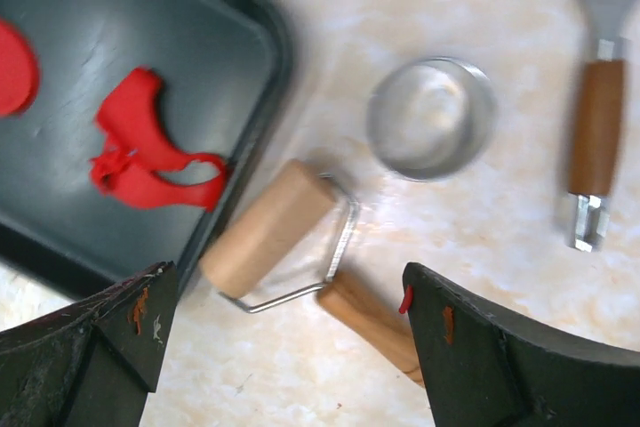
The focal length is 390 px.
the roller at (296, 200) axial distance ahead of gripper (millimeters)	74
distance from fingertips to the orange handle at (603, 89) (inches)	8.4
